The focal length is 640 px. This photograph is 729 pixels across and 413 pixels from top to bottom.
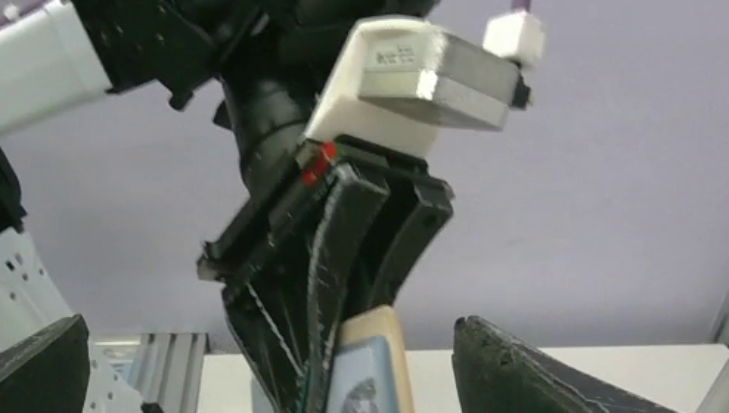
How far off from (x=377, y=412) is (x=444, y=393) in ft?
1.884

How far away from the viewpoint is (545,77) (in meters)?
0.742

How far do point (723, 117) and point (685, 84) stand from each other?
2.65 inches

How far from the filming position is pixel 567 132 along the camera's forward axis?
2.547 ft

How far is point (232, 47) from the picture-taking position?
313mm

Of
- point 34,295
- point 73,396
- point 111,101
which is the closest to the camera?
point 73,396

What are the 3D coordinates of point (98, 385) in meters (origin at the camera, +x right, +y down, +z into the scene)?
(-0.214, 0.144, 0.479)

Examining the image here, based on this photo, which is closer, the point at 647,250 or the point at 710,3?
the point at 710,3

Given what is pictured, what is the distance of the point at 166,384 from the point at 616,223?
59.7 centimetres

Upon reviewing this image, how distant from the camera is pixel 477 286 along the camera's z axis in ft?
2.839

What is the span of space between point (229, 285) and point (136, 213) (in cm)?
52.3

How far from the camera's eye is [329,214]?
245 mm

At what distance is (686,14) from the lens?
2.390ft

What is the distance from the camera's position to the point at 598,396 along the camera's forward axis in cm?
9.9

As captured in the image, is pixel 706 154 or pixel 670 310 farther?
pixel 670 310

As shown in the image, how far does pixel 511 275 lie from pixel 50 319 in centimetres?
59.1

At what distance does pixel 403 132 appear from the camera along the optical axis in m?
0.261

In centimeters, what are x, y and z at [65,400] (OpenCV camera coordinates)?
(-6.1, 4.0, 12.1)

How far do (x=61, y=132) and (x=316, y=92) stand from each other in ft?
1.643

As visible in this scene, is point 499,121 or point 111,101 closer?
point 499,121

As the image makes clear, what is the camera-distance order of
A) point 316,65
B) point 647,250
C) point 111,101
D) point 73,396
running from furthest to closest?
point 647,250 → point 111,101 → point 316,65 → point 73,396

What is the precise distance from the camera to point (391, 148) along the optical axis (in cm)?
26.3

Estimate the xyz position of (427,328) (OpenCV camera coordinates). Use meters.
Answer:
(0.083, 0.168, 0.886)
